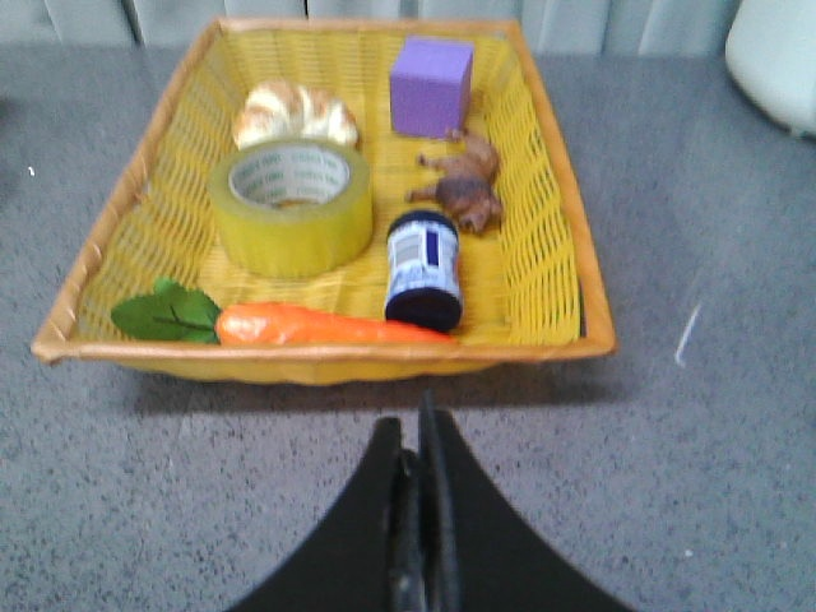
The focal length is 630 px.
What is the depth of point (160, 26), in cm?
70.5
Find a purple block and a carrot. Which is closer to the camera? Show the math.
Purple block: at (431, 69), depth ~ 50.9 cm
Carrot: at (264, 321), depth ~ 34.9 cm
Depths: 34.9 < 50.9
Answer: carrot
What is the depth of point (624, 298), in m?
0.428
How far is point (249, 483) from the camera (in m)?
0.329
